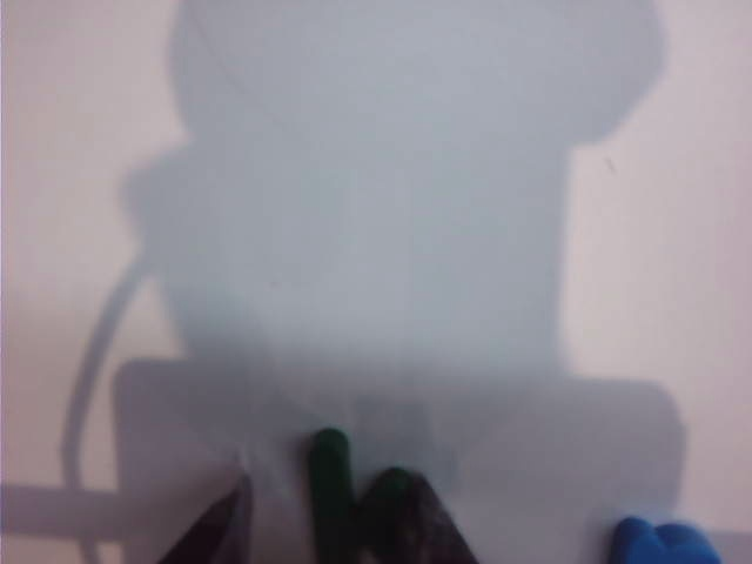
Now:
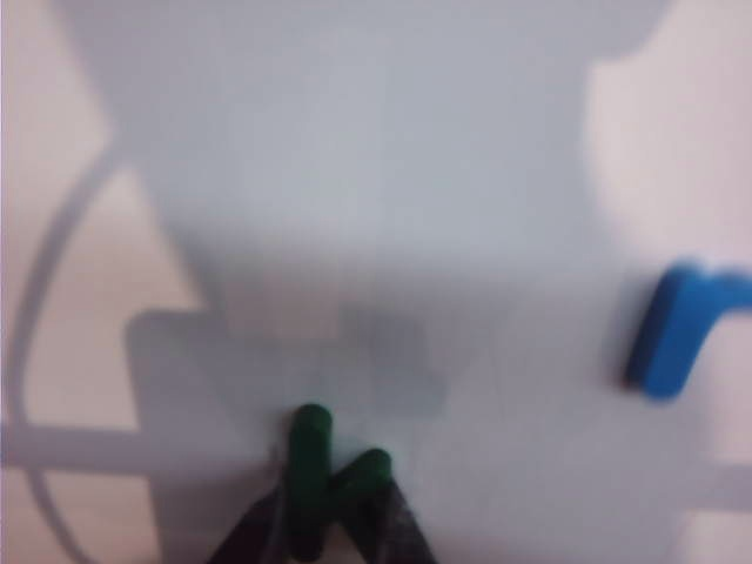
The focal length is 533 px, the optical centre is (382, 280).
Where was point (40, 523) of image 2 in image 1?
out of view
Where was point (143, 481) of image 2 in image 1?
out of view
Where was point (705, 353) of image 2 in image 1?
out of view
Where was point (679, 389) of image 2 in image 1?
out of view
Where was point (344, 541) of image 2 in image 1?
out of view
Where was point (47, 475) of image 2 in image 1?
out of view
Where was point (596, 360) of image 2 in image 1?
out of view
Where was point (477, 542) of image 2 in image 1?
out of view
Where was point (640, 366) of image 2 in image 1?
out of view
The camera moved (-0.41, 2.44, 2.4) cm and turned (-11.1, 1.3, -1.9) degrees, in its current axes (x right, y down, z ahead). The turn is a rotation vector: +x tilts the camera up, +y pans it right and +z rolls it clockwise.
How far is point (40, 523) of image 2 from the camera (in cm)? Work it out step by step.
In image 1: out of view, so can't triangulate
Depth ≈ 10.7 cm
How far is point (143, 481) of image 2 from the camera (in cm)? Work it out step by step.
In image 1: out of view, so can't triangulate
Depth ≈ 10.1 cm
